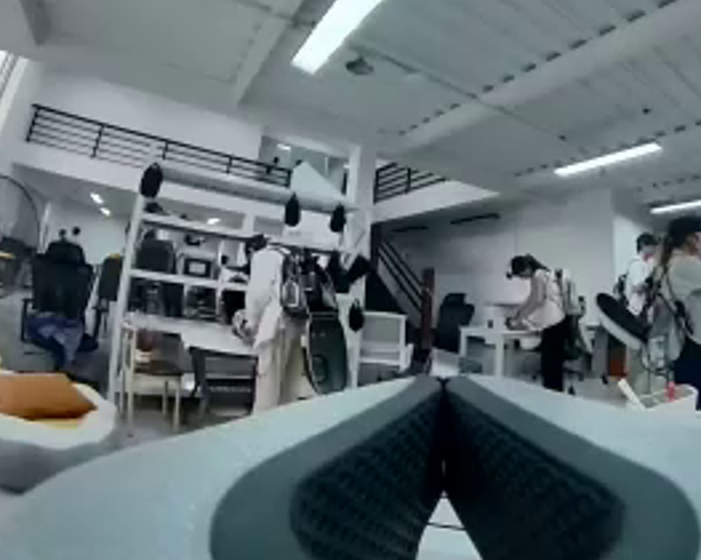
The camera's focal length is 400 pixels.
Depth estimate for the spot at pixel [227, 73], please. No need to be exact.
3.4 meters
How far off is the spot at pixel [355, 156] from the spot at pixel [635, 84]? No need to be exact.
2.9 meters
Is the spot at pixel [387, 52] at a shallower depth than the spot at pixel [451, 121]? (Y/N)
Y
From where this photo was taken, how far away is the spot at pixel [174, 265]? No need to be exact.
3.3 meters
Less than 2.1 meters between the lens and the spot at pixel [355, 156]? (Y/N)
N
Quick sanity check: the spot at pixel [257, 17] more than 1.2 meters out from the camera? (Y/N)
Y
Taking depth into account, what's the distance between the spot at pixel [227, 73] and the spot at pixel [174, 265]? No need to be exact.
1.8 meters
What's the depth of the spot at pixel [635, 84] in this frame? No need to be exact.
2.6 meters
